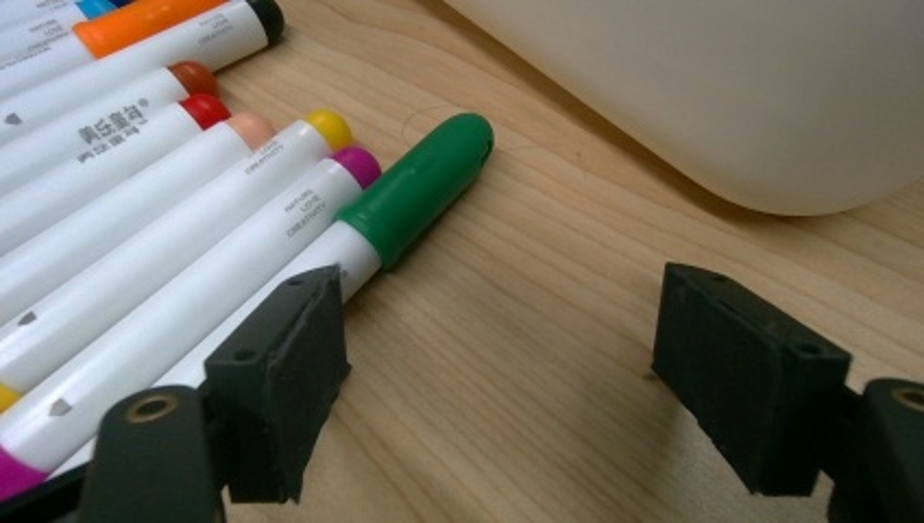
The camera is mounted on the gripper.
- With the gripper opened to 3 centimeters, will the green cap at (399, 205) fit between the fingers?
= yes
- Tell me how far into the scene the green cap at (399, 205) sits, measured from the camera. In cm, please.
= 10.9
